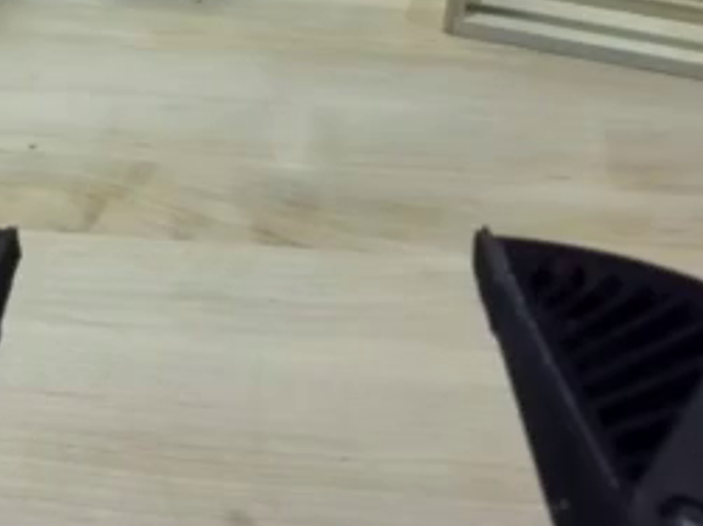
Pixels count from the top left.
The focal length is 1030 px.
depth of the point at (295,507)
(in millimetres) That's 327 mm.
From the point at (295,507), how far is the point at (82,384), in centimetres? They're about 8.5 cm apart.
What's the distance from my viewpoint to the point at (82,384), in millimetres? Approximately 351 mm.
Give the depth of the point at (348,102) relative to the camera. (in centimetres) About 47.4 cm from the camera.
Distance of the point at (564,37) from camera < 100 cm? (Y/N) Y
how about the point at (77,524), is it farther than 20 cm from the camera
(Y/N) Y
